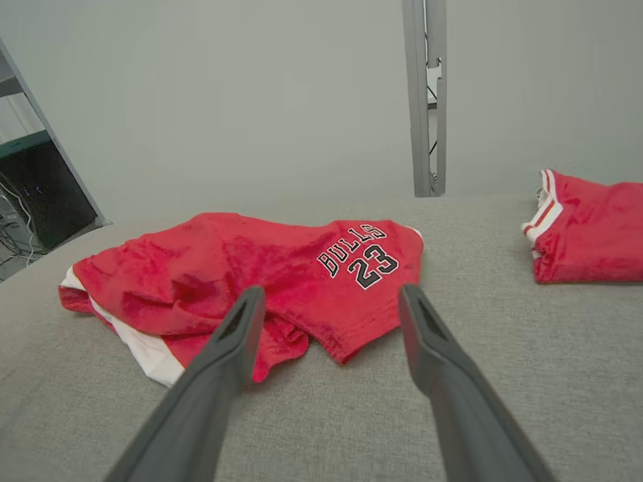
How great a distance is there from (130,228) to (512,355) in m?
0.603

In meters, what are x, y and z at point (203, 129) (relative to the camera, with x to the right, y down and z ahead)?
(-0.285, -0.267, 0.815)

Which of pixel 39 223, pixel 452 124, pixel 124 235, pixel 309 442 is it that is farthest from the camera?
pixel 39 223

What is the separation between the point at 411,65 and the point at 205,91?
17.61 inches

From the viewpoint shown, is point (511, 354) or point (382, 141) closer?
point (511, 354)

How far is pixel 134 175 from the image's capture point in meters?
0.950

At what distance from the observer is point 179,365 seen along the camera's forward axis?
23.8 centimetres

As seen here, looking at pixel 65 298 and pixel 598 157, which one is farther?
pixel 598 157

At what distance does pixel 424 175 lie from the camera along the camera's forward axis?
2.388 ft

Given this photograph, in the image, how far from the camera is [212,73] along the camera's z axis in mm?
740

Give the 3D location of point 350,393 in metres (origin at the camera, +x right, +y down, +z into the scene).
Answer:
(0.018, 0.094, 0.195)

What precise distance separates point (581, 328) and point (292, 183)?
2.278 ft

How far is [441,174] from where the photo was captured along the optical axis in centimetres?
72.0

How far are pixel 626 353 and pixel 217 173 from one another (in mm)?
855

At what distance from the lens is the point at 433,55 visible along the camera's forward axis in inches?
24.25

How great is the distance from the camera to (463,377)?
0.232 feet

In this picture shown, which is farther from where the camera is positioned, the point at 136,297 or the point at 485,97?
the point at 485,97

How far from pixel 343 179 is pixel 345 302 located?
57.7 cm

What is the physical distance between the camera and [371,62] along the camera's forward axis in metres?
0.644

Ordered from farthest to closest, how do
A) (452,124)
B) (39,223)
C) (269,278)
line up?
(39,223) > (452,124) > (269,278)

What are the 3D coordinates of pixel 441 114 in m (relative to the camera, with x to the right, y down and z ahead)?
(0.235, -0.249, 0.660)

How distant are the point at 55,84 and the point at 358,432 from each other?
1105mm

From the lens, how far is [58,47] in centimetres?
80.1
